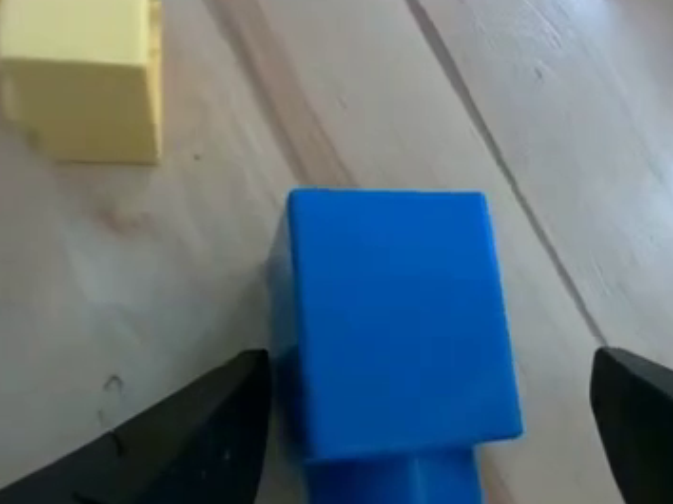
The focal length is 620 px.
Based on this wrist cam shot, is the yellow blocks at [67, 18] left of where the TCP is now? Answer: yes
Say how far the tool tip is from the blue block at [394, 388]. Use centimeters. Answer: about 3.2 cm
